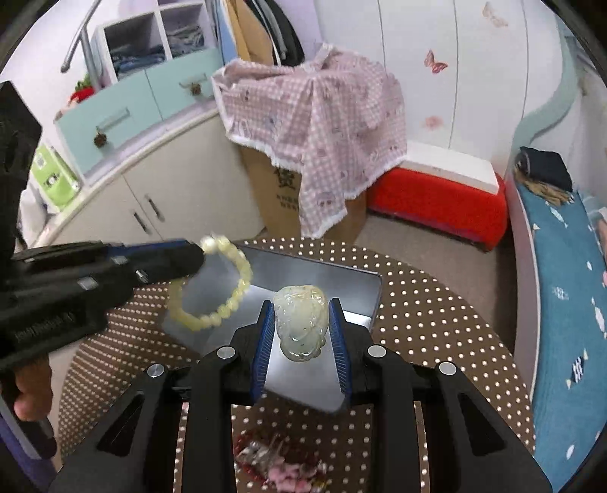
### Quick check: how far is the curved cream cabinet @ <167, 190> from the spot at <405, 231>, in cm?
The segment joining the curved cream cabinet @ <167, 190> and the spot at <405, 231> has a length of 118.5 cm.

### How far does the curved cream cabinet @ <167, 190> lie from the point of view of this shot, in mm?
Seen from the camera, the curved cream cabinet @ <167, 190> lies at a depth of 748 mm.

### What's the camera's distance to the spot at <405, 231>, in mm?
The camera is separated from the spot at <405, 231> by 1220 mm.

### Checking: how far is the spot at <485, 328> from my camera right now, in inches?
From the viewpoint of this photo, the spot at <485, 328> is 6.4 in away.

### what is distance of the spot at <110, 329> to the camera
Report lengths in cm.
The spot at <110, 329> has a depth from the camera of 23.3 cm.

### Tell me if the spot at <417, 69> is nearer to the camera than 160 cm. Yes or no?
Yes

